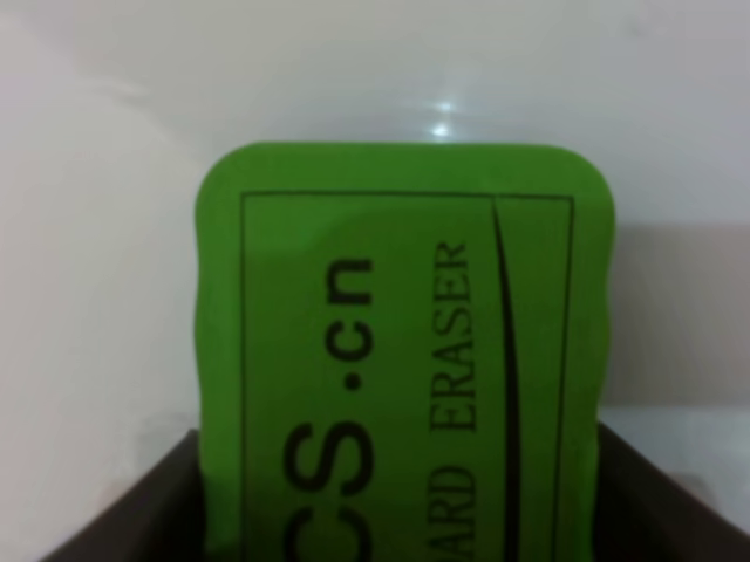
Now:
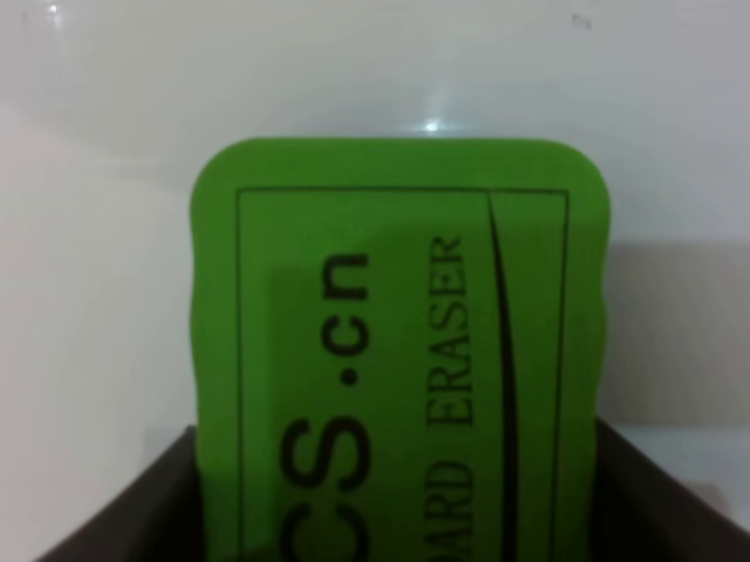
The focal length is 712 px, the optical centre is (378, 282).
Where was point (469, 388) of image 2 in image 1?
moved
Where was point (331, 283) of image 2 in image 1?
moved
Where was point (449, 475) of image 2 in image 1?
moved
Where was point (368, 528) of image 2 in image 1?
moved
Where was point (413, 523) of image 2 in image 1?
moved
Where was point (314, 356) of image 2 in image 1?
moved
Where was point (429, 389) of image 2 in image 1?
moved
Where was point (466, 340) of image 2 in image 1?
moved
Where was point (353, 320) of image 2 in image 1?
moved
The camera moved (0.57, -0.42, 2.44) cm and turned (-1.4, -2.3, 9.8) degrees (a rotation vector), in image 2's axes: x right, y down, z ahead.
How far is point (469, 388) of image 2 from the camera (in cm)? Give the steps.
Match in image 1: it moved, so can't triangulate
Depth ≈ 9.0 cm
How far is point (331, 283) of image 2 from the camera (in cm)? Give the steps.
Match in image 1: it moved, so can't triangulate
Depth ≈ 8.8 cm
